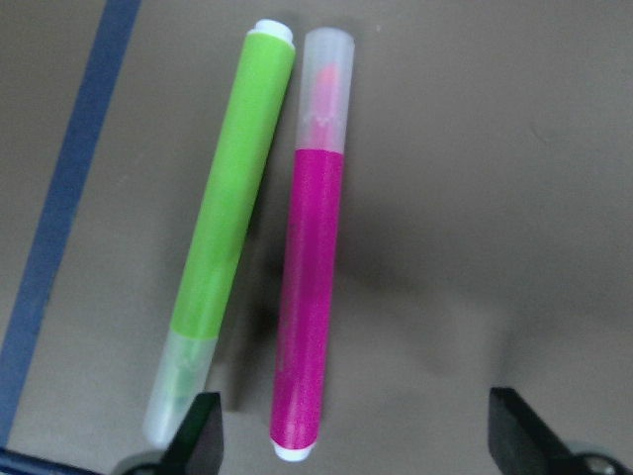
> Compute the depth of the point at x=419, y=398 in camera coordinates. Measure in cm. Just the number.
15.9
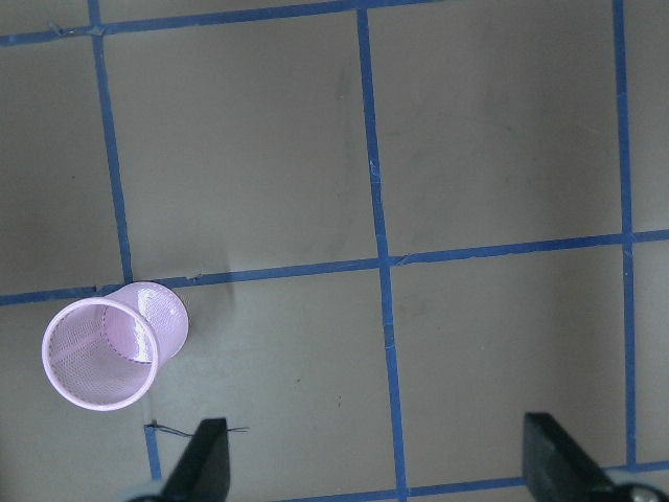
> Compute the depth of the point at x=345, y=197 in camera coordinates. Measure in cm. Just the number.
46.5
